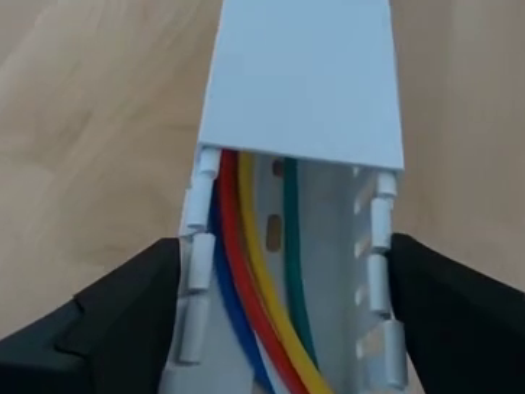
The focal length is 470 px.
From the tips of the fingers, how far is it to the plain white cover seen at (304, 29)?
5.9 centimeters.
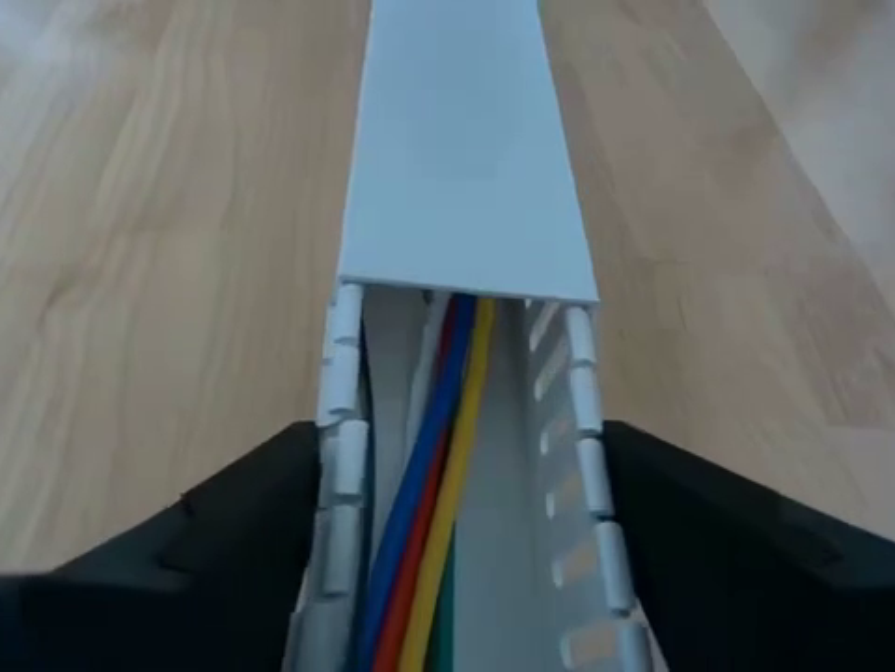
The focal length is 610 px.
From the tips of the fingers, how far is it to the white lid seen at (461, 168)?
5.8 centimeters.
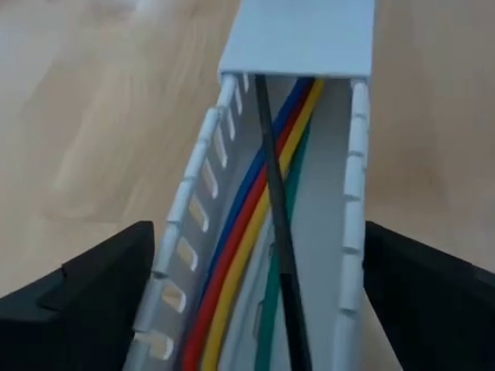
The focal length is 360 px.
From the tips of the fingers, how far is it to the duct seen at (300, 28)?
7.5 centimeters.
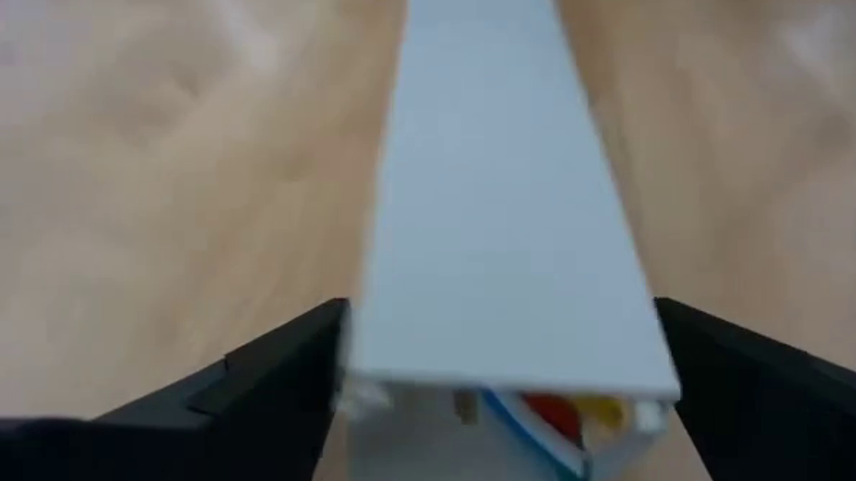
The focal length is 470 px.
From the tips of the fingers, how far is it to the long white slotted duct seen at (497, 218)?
2.8 centimeters.
